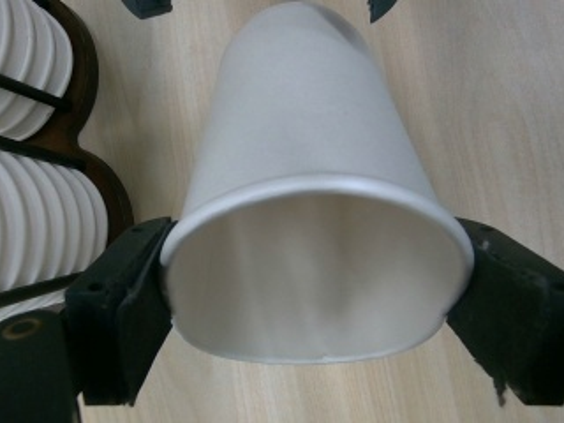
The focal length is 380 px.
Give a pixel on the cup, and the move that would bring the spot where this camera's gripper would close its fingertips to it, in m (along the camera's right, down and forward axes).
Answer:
(307, 157), offset (-0.003, -0.017, -0.050)

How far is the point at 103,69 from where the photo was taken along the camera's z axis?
23.5 centimetres

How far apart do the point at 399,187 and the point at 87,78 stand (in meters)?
0.227

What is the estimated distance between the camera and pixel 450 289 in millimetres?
80

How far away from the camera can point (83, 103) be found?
0.229m

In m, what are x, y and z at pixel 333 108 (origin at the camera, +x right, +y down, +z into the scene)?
(0.010, -0.020, 0.076)

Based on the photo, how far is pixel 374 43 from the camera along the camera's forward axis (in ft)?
0.687

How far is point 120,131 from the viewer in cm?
23.3

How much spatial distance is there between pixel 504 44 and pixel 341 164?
0.191 meters

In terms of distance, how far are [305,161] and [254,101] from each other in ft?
0.086

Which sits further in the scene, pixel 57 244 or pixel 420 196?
pixel 57 244

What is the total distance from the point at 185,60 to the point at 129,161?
6.9cm

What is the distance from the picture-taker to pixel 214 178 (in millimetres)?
70

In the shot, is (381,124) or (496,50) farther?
(496,50)

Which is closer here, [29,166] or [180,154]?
[29,166]

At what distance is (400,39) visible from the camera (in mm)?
207

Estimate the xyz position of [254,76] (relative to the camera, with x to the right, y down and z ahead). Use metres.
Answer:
(-0.006, -0.032, 0.090)

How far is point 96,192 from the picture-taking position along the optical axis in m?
0.218
